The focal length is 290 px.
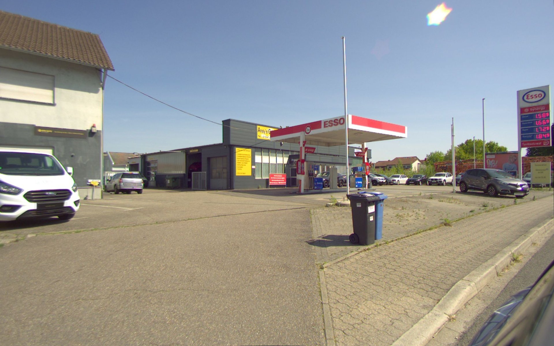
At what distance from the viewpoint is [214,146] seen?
90.8 ft

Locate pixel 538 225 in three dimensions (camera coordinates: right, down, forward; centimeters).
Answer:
(671, 137, 726)

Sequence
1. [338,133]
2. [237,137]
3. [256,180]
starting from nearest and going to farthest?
1. [338,133]
2. [237,137]
3. [256,180]

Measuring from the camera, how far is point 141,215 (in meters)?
9.34

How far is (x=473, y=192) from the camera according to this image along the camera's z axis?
1764cm

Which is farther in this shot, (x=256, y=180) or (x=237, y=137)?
(x=256, y=180)

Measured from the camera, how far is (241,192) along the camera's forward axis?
21.4m

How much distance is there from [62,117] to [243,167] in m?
14.8

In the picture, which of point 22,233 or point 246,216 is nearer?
point 22,233

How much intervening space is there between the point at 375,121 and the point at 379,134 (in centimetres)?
387

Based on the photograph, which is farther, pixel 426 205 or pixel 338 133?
pixel 338 133

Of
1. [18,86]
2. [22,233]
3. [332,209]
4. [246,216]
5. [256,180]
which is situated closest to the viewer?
[22,233]

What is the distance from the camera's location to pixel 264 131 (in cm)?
2830

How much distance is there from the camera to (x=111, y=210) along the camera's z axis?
418 inches

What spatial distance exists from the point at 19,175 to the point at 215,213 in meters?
5.21

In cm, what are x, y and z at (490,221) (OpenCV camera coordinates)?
(599, 136, 790)

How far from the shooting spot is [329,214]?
9.20 metres

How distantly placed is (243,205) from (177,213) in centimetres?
311

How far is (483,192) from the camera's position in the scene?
1821 centimetres

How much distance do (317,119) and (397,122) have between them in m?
6.14

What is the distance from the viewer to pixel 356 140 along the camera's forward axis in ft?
79.0

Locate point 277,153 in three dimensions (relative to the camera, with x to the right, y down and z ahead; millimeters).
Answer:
(406, -1621, 29989)

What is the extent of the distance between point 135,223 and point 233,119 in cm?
1849
